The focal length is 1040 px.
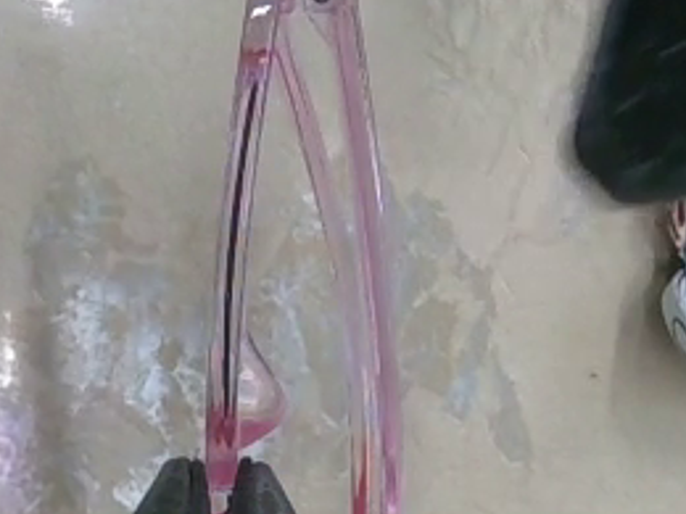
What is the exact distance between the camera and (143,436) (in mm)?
279

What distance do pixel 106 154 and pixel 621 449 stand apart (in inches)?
7.79

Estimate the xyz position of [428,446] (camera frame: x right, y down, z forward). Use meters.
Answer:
(0.026, 0.059, 0.320)

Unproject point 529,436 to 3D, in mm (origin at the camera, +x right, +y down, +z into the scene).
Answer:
(59, 58, 338)

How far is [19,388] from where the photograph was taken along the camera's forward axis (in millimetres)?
264

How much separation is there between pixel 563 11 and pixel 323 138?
97 mm

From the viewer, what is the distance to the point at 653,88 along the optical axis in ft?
0.433

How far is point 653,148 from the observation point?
135mm

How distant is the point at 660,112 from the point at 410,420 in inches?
7.79

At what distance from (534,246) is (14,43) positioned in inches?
6.73

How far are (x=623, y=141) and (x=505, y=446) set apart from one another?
0.209 m

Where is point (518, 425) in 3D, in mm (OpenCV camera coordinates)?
(55, 54, 336)

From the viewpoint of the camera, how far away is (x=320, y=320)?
0.305 meters

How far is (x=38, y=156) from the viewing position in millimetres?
269

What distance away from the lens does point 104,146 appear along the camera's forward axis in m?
0.277

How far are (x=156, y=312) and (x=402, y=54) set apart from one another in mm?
108

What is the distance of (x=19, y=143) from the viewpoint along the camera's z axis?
0.874ft

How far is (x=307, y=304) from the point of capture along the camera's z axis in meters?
0.303
